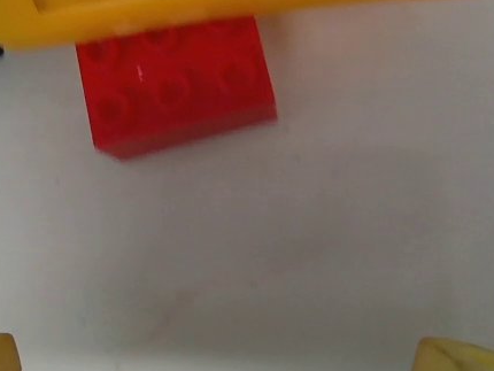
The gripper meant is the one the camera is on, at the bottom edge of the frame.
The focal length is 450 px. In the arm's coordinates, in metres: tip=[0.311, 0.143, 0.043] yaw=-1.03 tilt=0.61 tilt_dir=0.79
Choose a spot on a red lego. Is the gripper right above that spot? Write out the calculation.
Red lego: at (170, 87)
Going straight down, the gripper lands at: (234, 334)
Error right in the image ≈ -0.013 m
Error up in the image ≈ 0.062 m
Image right, in the arm's axes = (cos(yaw), sin(yaw)) = (cos(-1.03), sin(-1.03)) = (0.515, -0.857)
Image up, in the arm's axes = (-sin(yaw), cos(yaw)) = (0.857, 0.515)
Move = error right × image right + error up × image up = -0.013 × (0.515, -0.857) + 0.062 × (0.857, 0.515) = (0.046, 0.043) m
New position = tip + move = (0.311, 0.143) + (0.046, 0.043) = (0.357, 0.186) m
Distance to move = √(0.046² + 0.043²) = 0.063 m
Lined up (within 0.02 m)? 0.063 ≥ 0.02, so no
